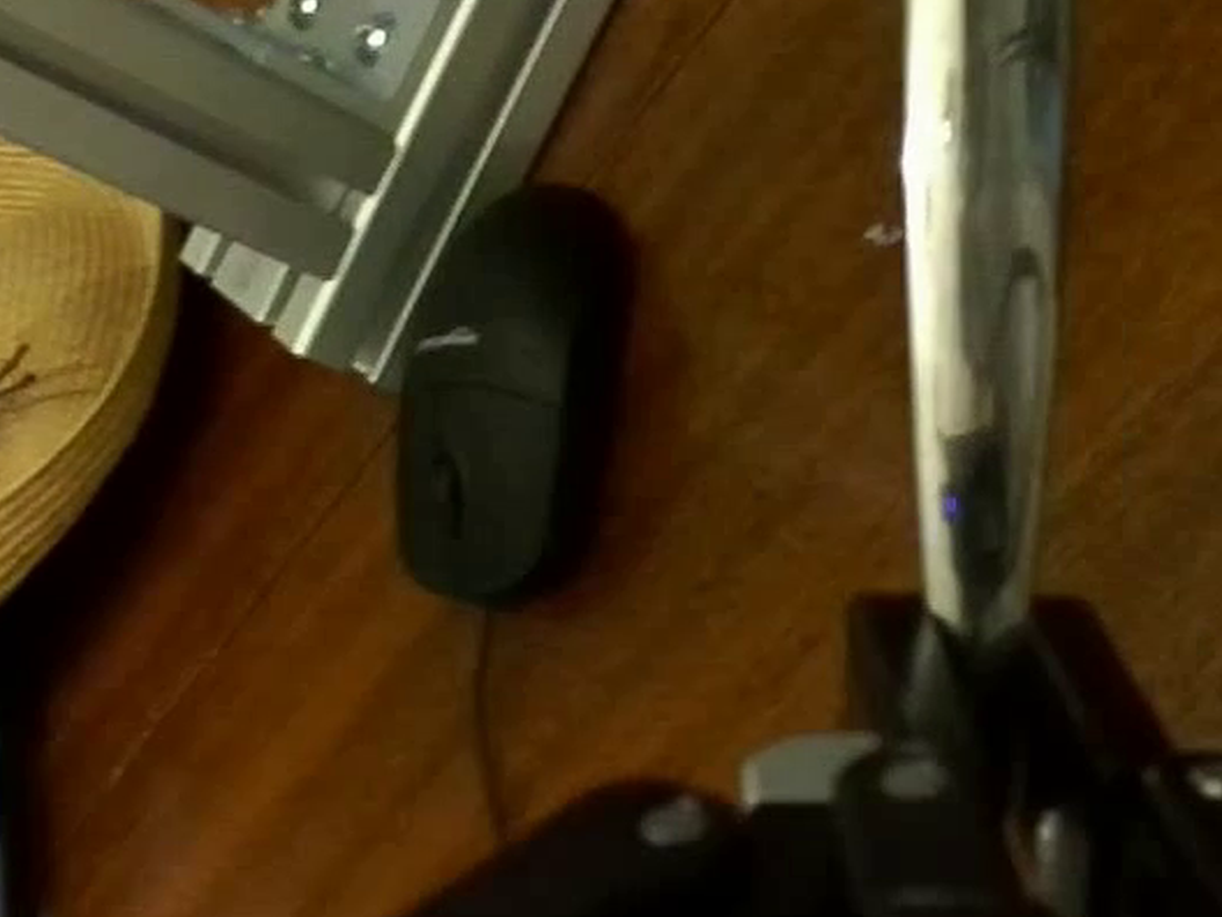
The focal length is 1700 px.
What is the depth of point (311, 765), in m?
0.446
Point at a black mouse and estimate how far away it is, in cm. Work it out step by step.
Pixel: (512, 348)
Endpoints: (481, 605), (532, 187)
Size in the image = √((532 - 481)² + (605 - 187)²) = 421 px
Physical size ≈ 10.3 cm
Depth = focal length × physical size / size in the image = 1700 × 10.3 / 421 = 41.6 cm
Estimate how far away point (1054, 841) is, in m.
0.150
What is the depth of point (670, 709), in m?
0.364
